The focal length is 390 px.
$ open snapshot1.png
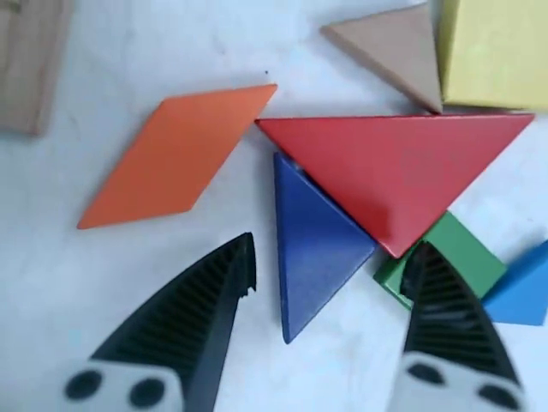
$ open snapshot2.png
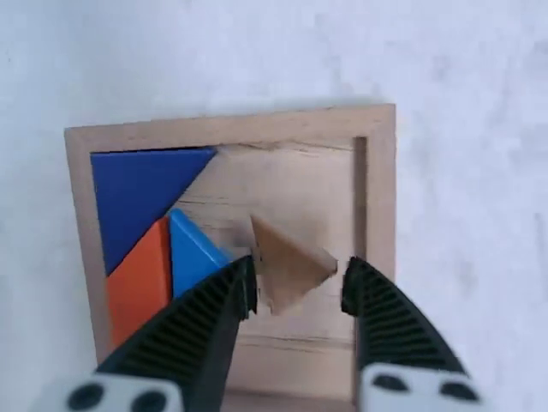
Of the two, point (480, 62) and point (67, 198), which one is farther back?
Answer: Point (67, 198).
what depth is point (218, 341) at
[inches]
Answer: 3.8 inches.
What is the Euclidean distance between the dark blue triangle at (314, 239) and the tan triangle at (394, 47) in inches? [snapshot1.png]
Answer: 2.6 inches.
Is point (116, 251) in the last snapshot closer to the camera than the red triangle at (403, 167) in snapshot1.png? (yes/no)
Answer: No.
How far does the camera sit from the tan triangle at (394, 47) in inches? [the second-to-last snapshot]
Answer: 4.7 inches.
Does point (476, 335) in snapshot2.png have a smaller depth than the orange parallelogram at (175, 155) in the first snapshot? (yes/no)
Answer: No.
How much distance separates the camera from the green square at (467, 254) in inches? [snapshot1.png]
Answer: 5.4 inches.
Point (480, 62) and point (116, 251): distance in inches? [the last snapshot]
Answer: 5.8 inches.
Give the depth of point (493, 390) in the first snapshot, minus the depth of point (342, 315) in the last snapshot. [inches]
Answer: -3.1 inches.
